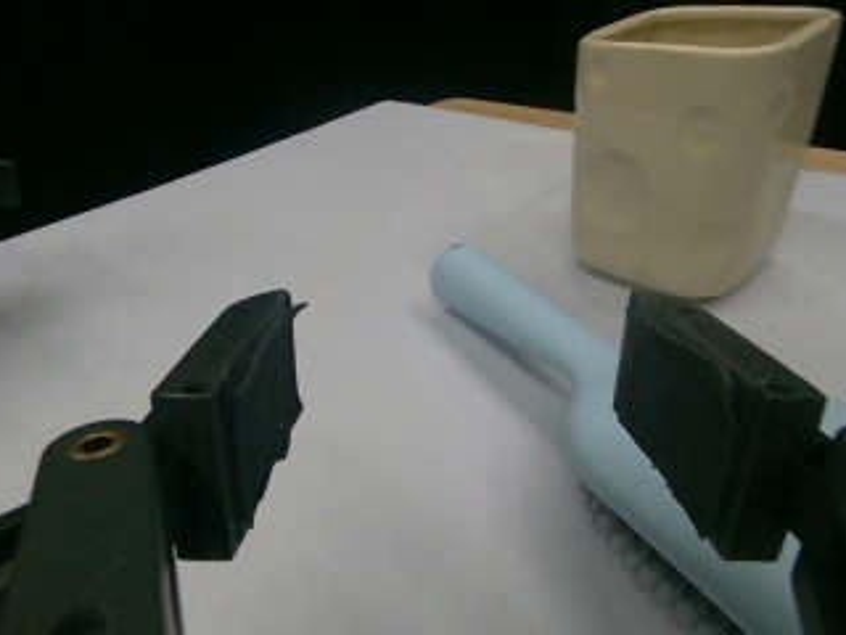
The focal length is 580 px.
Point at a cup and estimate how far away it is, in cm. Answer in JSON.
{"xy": [699, 75], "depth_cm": 20.3}
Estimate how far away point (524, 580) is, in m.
0.16
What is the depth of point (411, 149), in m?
0.47
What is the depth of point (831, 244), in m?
0.29
